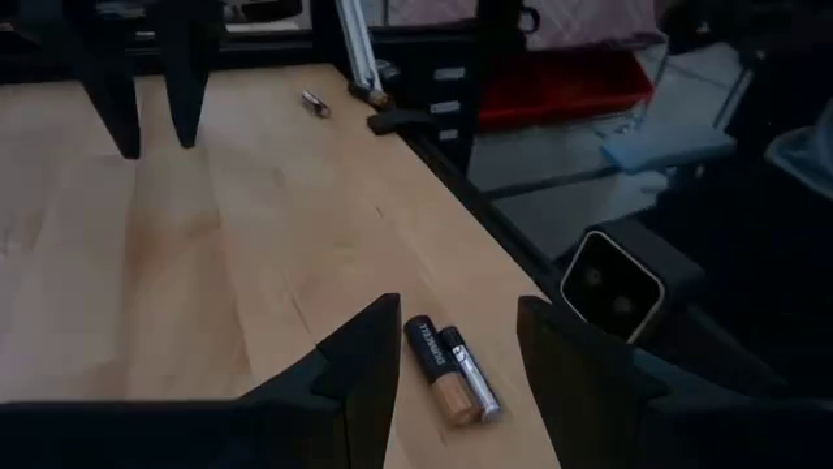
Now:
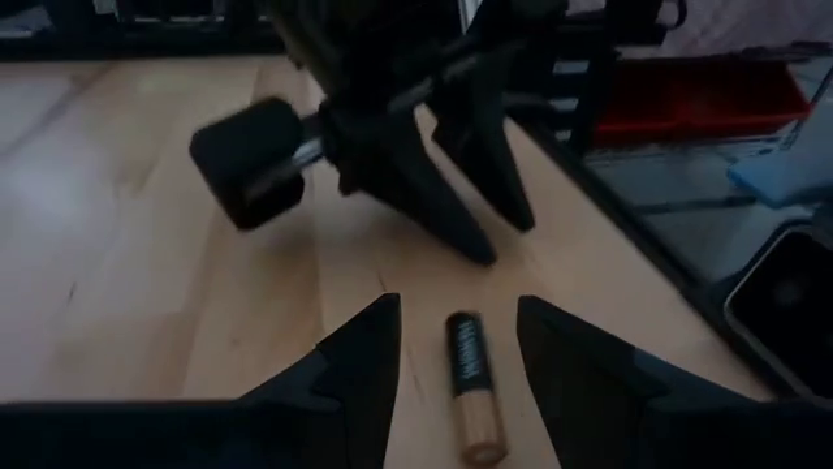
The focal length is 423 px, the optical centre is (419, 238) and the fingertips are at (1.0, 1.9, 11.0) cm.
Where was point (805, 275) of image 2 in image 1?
[602, 264]
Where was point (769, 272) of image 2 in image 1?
[584, 265]
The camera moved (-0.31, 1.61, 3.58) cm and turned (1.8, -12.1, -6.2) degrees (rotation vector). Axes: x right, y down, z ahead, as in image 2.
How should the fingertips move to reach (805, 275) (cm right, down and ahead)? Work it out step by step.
Same point in image 1: (602, 264)
Lens distortion: small
Corrected for the turn = (602, 264) rotated by (-1.8, 12.1, 6.2) degrees = (716, 309)
Disparity in x = 716 - 805 = -89 px
Pixels from centre = 716 - 419 = 297 px
Depth = (focal length · move right - pixels from centre · move ahead) / disparity = (423 · (-0.31) - 297 · 3.58) / (-89) = (-131.13 - 1063.26) / (-89) = -1194.39 / (-89) = 13.4 cm
Right of the camera ≈ 12.4 cm
Down from the camera ≈ 1.2 cm
Offset = (right, down, depth) - fingertips = (12.4, 1.2, 13.4) - (1.0, 1.9, 11.0) = (11.4, -0.7, 2.4) cm
Is that point where the fingertips would close? no
